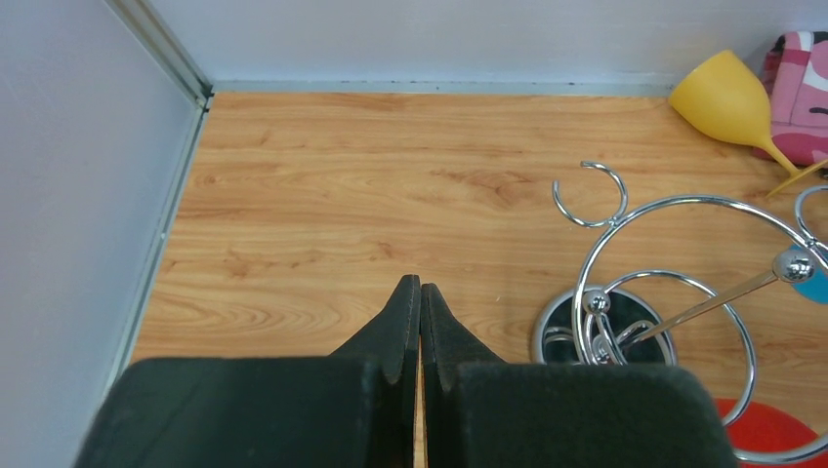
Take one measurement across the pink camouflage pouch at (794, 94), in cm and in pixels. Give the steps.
True size ≈ 15.1 cm
Endpoints: (794, 32), (794, 163)
Size in the image = 163 - 32 = 131 px
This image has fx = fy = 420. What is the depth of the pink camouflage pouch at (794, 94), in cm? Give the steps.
Depth = focal length * true size / size in the image = 420 * 15.1 / 131 = 48.4 cm
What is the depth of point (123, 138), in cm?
53.1
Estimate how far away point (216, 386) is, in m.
0.032
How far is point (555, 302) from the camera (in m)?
0.462
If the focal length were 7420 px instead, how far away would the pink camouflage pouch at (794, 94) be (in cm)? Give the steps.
Depth = focal length * true size / size in the image = 7420 * 15.1 / 131 = 855.3 cm
